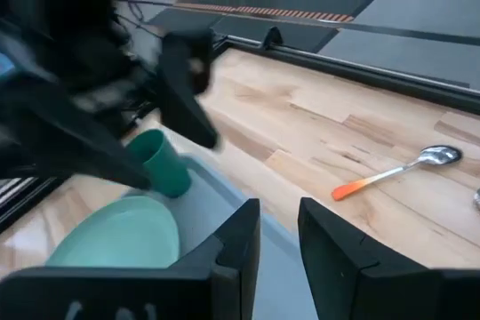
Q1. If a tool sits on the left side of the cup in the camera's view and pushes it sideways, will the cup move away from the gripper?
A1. no

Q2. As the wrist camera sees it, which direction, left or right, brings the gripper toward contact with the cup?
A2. left

